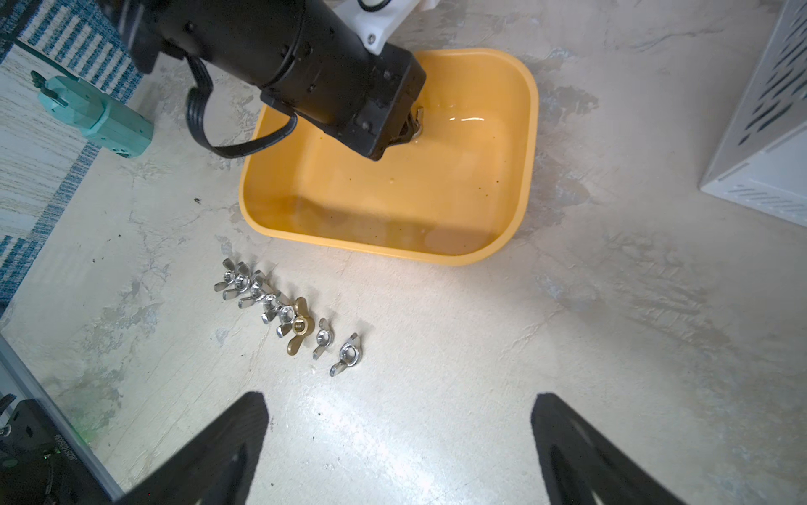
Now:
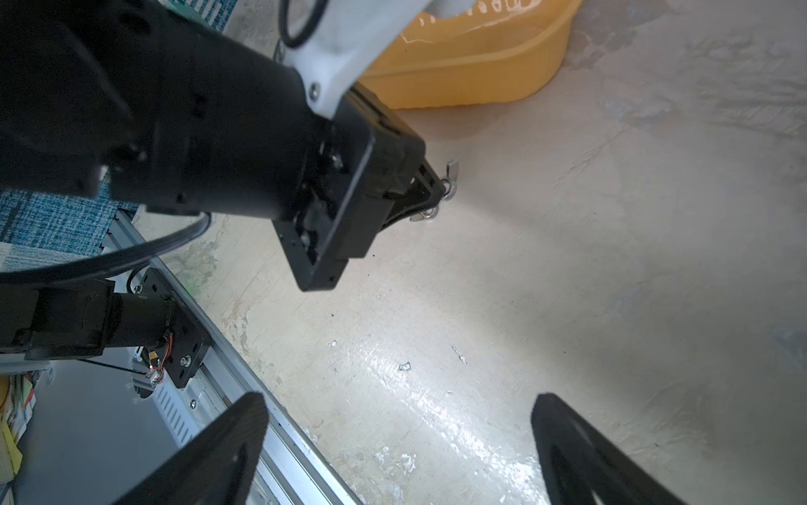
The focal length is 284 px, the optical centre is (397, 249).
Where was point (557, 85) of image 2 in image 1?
[499, 251]
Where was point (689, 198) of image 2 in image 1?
[614, 390]
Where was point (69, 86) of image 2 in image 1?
moved
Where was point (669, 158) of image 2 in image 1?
[596, 346]
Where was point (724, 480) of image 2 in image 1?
out of view
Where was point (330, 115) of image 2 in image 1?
moved
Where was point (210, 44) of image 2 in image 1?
moved
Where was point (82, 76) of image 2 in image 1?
moved
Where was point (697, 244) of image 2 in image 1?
[623, 438]
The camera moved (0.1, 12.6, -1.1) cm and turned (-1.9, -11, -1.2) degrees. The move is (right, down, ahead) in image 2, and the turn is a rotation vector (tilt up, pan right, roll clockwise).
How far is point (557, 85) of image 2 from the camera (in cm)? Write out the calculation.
Same point in image 1: (499, 251)
Lens distortion: small, but non-square pixels can throw off triangulation
Depth ≈ 24.3 cm
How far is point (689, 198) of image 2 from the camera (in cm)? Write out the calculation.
Same point in image 1: (614, 390)
Lens distortion: small, but non-square pixels can throw off triangulation
Depth ≈ 18.9 cm
